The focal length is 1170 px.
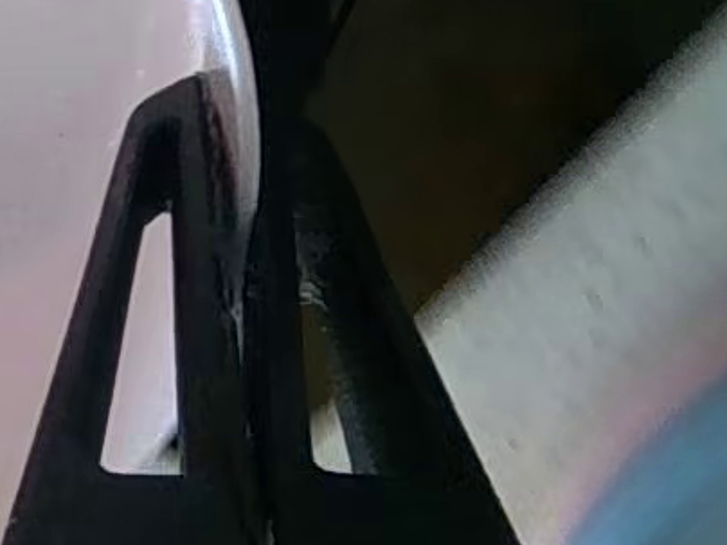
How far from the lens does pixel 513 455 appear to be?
22.0cm

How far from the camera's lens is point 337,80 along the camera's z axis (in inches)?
6.72

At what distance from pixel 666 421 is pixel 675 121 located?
0.058m

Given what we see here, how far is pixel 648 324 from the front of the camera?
21.2cm

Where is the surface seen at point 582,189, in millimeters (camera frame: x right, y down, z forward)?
(33, -13, 193)

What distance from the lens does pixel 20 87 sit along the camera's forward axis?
0.557 feet

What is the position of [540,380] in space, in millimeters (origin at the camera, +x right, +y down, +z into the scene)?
(29, 18, 215)

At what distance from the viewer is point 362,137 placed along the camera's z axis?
17.7 centimetres

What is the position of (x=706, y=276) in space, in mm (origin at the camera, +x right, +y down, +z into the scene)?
(54, 0, 209)

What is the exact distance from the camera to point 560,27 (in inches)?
6.85

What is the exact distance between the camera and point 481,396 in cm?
21.5

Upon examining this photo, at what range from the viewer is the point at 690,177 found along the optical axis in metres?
0.197

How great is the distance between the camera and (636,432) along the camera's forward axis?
0.724 ft
